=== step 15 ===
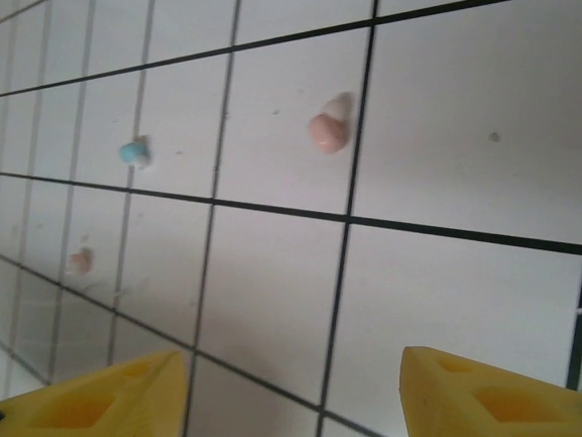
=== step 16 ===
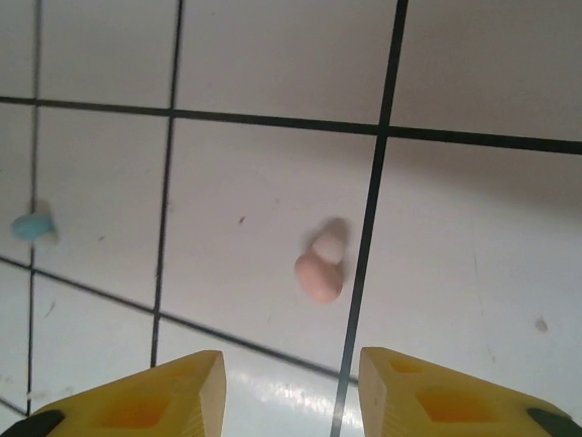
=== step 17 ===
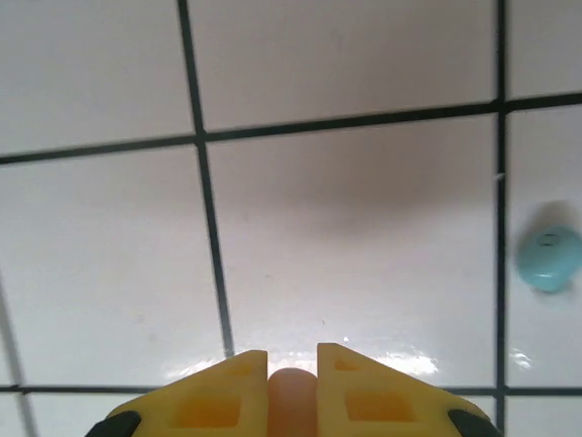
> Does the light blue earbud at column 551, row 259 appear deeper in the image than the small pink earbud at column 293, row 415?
Yes.
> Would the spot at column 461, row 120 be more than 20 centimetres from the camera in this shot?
No.
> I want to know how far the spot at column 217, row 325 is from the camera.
15.4 centimetres.
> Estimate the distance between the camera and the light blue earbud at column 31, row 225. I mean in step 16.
21.9 centimetres.
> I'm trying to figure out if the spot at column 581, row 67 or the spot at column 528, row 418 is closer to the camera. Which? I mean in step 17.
The spot at column 581, row 67.
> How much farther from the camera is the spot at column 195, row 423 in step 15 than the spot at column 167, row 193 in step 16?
6.7 centimetres.
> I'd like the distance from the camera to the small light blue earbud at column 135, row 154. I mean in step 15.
30.1 centimetres.
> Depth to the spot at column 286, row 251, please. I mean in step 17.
14.4 centimetres.
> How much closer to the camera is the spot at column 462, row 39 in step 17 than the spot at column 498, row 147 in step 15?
4.1 centimetres.
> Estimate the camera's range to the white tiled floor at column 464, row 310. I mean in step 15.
16.8 centimetres.
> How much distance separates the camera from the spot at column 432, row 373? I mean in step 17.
14.6 centimetres.
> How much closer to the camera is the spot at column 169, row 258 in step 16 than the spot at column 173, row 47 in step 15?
10.1 centimetres.
